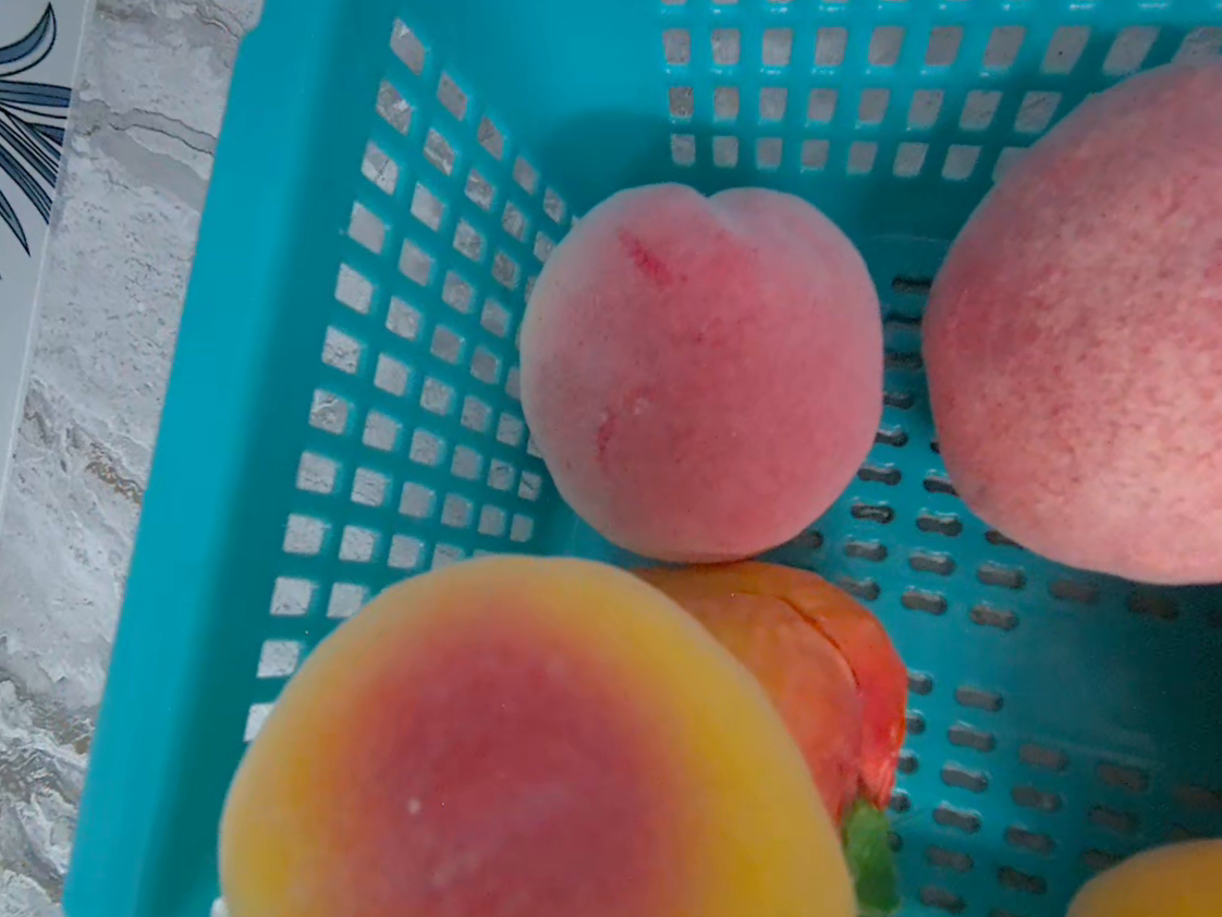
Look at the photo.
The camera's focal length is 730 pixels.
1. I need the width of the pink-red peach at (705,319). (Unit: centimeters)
about 6.6 cm
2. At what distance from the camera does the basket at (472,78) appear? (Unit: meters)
about 0.146 m
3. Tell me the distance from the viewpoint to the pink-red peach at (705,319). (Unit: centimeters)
about 12.4 cm
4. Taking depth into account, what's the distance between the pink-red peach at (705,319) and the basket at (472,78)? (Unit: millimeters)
about 70 mm
